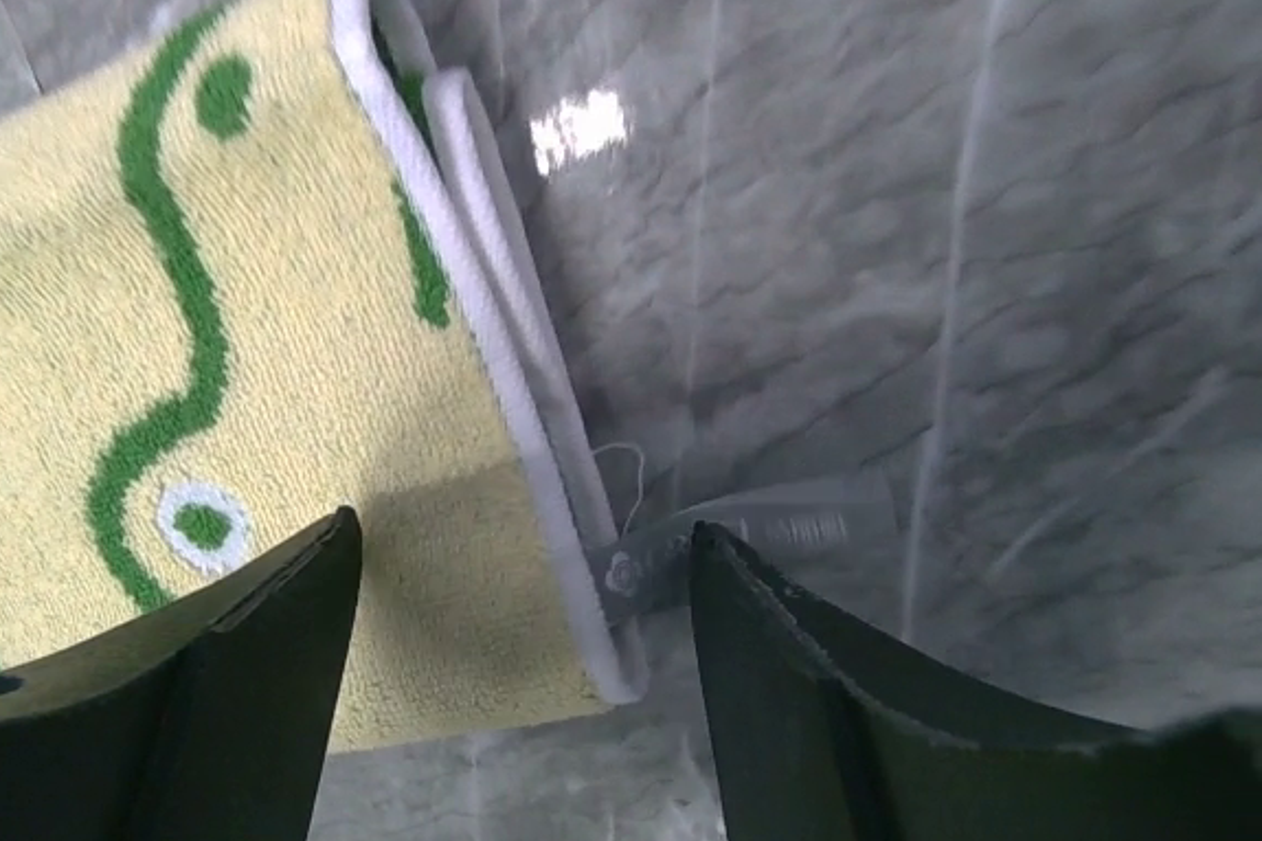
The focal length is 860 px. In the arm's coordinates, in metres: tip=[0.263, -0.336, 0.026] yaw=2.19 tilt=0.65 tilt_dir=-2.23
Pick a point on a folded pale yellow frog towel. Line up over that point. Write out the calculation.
Folded pale yellow frog towel: pixel (102, 323)
Going straight down, the gripper lands at: (522, 538)
Offset right in the picture ≈ -0.077 m
Offset up in the picture ≈ 0.034 m
Picture right, in the arm's axes = (cos(yaw), sin(yaw)) = (cos(2.19), sin(2.19)) = (-0.580, 0.814)
Picture up, in the arm's axes = (-sin(yaw), cos(yaw)) = (-0.814, -0.580)
Move = offset right * picture right + offset up * picture up = -0.077 * (-0.580, 0.814) + 0.034 * (-0.814, -0.580) = (0.017, -0.082) m
Goal = tip + move = (0.263, -0.336) + (0.017, -0.082) = (0.280, -0.418) m
Length of the move = sqrt(0.017^2 + (-0.082)^2) = 0.084 m
Lined up before the move (within 0.02 m)? 0.084 >= 0.02, so no
